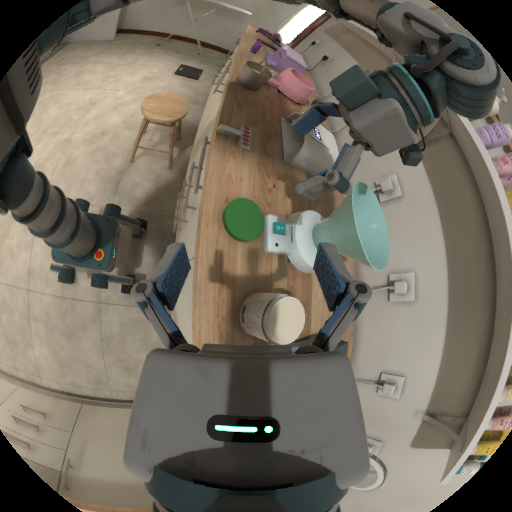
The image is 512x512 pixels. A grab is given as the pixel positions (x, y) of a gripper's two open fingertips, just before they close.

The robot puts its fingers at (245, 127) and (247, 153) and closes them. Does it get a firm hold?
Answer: Yes

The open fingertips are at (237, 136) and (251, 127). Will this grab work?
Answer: No

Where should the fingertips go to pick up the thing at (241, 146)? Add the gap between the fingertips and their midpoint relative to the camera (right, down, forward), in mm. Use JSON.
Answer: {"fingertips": [[232, 125], [256, 137]], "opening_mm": 69, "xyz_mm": [-28, -314, 397]}

